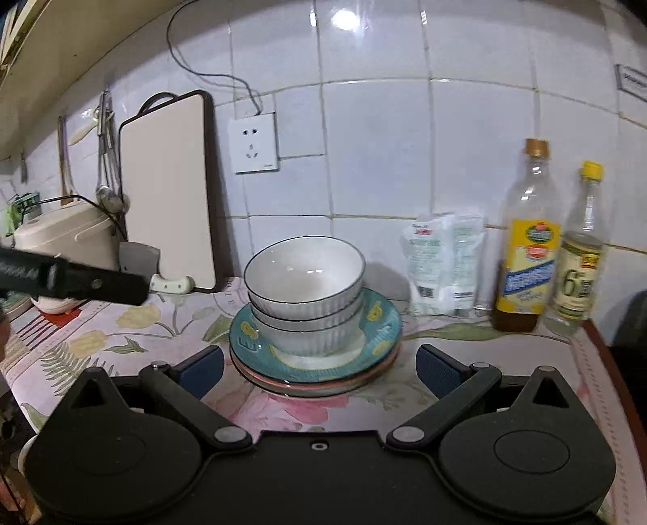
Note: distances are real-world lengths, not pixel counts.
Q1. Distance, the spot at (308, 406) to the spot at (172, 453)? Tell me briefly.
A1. approx 26.5cm

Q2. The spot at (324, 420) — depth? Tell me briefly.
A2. 27.5cm.

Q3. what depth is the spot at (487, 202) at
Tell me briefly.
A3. I'd estimate 36.2cm.

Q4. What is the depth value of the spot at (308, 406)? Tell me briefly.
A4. The spot at (308, 406) sits about 29.3cm away.

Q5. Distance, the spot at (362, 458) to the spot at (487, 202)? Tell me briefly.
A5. approx 41.1cm

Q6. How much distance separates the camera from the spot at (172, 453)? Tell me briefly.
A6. 4.7cm.

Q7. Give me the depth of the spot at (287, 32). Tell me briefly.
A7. About 34.0cm.

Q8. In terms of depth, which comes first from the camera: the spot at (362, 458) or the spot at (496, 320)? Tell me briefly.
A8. The spot at (362, 458) is in front.

